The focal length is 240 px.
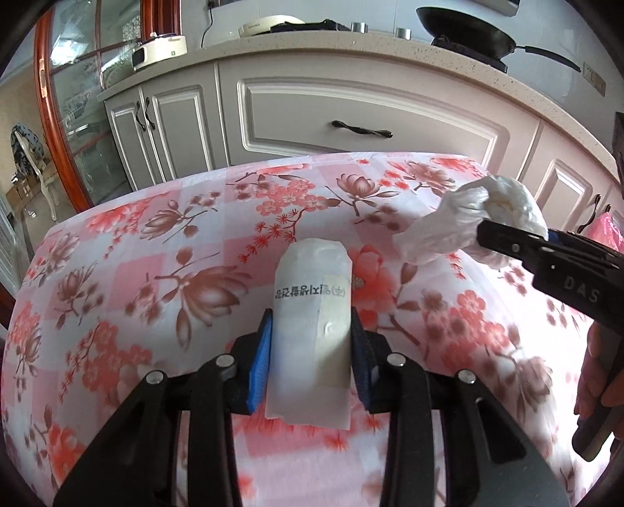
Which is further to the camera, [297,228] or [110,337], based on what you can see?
[297,228]

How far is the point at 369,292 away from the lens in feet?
0.550

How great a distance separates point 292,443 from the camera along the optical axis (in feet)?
0.327

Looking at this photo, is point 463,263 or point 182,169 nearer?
point 463,263

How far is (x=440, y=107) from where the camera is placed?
348 mm

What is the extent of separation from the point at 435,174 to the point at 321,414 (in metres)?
0.338

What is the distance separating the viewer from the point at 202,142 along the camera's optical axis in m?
0.631

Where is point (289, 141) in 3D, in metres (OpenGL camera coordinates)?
(-0.052, 0.280, -0.539)

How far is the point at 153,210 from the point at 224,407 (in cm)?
25.8

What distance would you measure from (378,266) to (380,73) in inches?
15.64

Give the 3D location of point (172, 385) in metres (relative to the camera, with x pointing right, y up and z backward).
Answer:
(-0.049, -0.045, -0.065)

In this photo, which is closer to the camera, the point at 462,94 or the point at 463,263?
the point at 463,263

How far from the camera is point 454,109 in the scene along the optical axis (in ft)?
1.104

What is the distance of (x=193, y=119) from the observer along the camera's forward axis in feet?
1.876

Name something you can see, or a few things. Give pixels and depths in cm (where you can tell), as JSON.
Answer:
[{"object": "flowered tablecloth", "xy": [117, 273], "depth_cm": 17.1}, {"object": "flat white packet", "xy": [311, 332], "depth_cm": 9.9}, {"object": "pink-lined bin", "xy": [607, 230]}]

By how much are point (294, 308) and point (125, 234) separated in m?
0.226

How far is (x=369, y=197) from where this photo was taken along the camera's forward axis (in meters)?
0.250

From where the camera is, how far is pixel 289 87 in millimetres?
434
